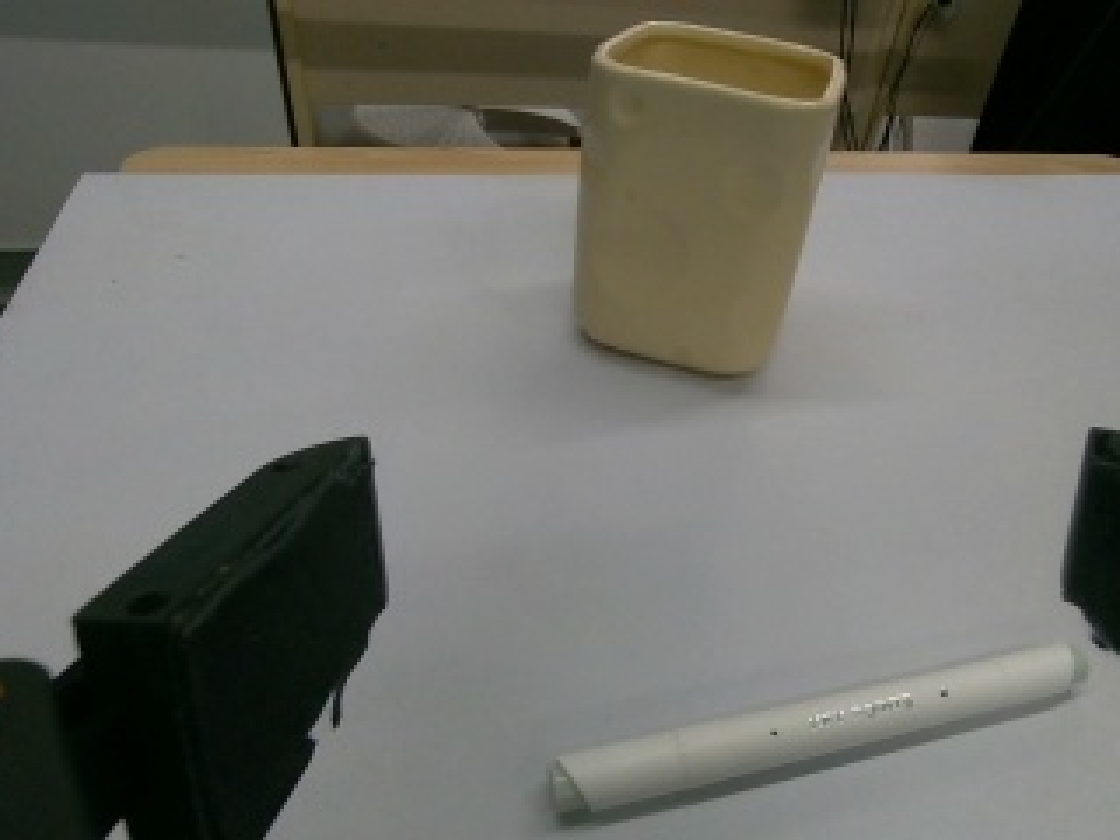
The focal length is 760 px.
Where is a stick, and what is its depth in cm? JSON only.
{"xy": [820, 722], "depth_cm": 18.2}
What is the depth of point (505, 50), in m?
1.363
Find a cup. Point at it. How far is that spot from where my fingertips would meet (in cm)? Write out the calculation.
Where the fingertips would meet: at (709, 470), depth ~ 11.4 cm
Cup: at (701, 190), depth ~ 25.2 cm
Ahead = object depth - fingertip depth = 25.2 - 11.4 = 13.8 cm
Right of the fingertips ~ 0.9 cm
Down from the fingertips ~ -8.4 cm
Straight-line distance = sqrt(ahead**2 + right**2 + down**2) = sqrt(13.8**2 + 0.9**2 + (-8.4)**2) = 16.2 cm
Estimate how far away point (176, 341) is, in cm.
28.4
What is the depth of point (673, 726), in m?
0.189
